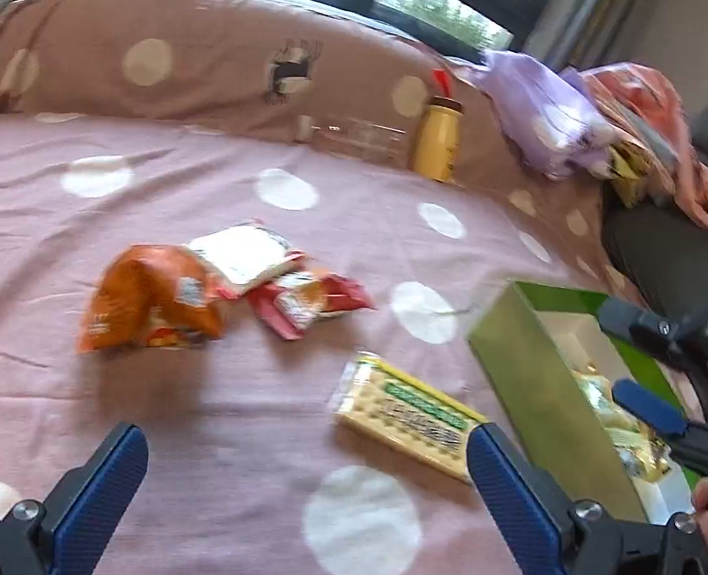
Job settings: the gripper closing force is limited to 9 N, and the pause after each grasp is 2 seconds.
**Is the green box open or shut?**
It is open.

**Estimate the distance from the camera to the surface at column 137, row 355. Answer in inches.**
About 8.2 in from the camera.

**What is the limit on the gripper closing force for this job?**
The gripper closing force is limited to 9 N.

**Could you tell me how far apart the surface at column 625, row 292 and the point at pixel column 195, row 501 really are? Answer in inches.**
roughly 35.2 in

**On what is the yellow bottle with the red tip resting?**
The yellow bottle is resting on the pink cloth with white spots.

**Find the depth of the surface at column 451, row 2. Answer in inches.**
About 43.5 in from the camera.

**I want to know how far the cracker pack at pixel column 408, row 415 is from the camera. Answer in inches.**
Depth: 9.2 in.

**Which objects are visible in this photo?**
The photo shows several snack packets, a pack of crackers, a green box, a yellow bottle, a clear bottle, some bundled bags or fabric, and gripper jaws on a spotted cloth.

